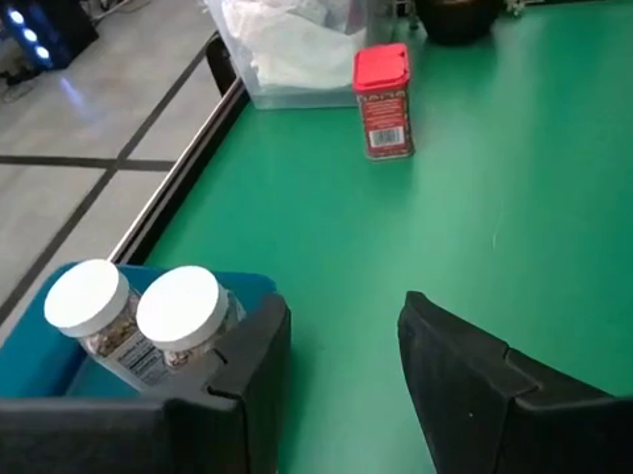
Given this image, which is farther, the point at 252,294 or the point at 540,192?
the point at 540,192

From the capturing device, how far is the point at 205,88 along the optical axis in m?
2.385

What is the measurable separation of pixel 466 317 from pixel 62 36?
3769 mm

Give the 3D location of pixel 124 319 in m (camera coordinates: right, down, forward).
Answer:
(-0.114, 0.049, 0.249)

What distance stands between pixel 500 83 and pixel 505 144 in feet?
0.325

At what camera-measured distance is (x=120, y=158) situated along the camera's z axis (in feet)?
6.878

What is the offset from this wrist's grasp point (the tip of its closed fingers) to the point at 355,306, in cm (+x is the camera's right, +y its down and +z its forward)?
(2.3, 3.3, 21.7)

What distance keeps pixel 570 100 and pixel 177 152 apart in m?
1.868

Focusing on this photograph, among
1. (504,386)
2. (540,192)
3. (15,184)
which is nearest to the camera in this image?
(504,386)

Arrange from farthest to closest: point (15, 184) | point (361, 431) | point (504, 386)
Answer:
point (15, 184) > point (361, 431) > point (504, 386)

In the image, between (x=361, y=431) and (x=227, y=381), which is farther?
(x=361, y=431)

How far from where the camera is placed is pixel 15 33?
3013mm

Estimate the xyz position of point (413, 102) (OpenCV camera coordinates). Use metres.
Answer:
(0.106, -0.149, 0.475)

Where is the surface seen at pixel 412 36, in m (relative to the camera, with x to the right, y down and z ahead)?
(0.125, -0.263, 0.564)

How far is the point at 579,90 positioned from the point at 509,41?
11.9cm

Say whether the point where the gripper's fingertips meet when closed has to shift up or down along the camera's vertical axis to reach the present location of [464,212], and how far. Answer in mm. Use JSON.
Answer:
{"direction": "up", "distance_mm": 41}

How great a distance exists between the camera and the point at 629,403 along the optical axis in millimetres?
40

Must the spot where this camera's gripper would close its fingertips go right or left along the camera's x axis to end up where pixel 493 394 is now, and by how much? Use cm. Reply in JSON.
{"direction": "right", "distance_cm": 1.9}

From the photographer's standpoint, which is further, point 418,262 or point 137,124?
point 137,124

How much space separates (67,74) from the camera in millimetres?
2989

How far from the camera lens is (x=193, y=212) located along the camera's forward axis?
1.432 ft

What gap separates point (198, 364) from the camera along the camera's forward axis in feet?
0.223

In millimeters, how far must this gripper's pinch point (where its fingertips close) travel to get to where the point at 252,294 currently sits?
176

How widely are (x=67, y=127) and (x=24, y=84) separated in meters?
0.996

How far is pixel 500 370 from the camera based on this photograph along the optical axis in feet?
0.217

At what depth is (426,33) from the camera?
21.99 inches

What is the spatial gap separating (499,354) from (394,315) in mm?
247
